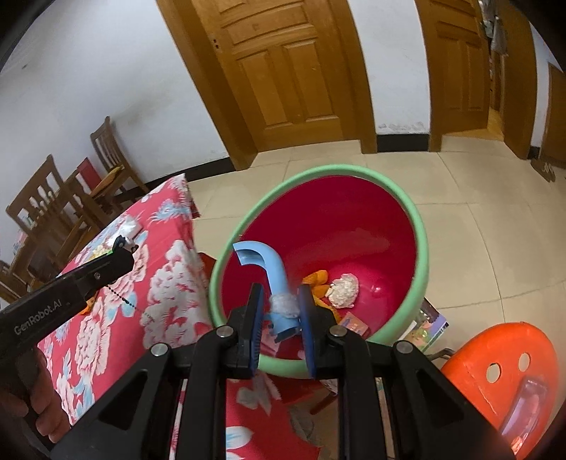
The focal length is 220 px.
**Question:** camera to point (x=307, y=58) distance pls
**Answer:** 39.0 inches from the camera.

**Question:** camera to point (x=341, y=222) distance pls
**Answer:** 12.9 inches from the camera.

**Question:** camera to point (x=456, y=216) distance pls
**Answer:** 29.2 inches from the camera.

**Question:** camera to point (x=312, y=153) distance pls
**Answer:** 54.5 inches from the camera.

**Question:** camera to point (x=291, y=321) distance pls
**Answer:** 4.1 inches from the camera.

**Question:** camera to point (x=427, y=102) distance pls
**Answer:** 33.1 inches from the camera.

